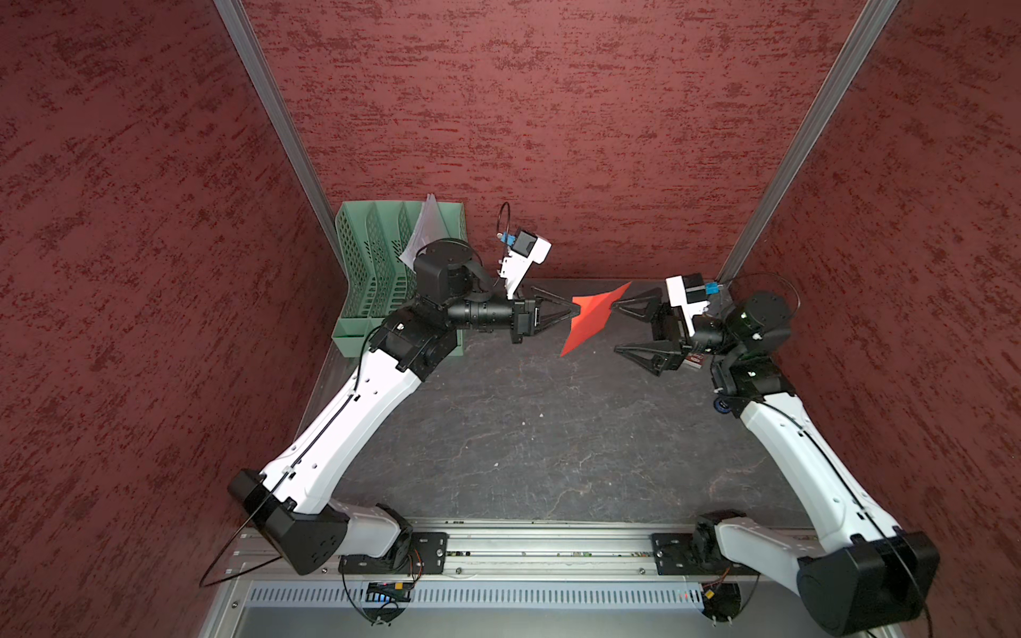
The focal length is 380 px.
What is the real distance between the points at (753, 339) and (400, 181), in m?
0.882
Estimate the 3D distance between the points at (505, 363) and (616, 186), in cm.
55.3
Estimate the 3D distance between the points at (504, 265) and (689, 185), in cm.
73.1
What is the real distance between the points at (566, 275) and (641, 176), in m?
0.389
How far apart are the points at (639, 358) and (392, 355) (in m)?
0.350
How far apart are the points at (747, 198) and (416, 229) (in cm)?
88.1
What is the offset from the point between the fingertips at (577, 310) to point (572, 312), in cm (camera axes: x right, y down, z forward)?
-0.8, 0.3, -0.4
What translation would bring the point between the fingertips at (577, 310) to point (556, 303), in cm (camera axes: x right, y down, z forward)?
-3.2, -0.9, -1.8
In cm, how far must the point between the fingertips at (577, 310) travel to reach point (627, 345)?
8.9
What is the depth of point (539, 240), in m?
0.502
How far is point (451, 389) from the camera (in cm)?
99.2
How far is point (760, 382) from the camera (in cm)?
53.1
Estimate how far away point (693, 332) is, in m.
0.553
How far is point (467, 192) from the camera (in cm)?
102.7
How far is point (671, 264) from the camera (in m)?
1.226
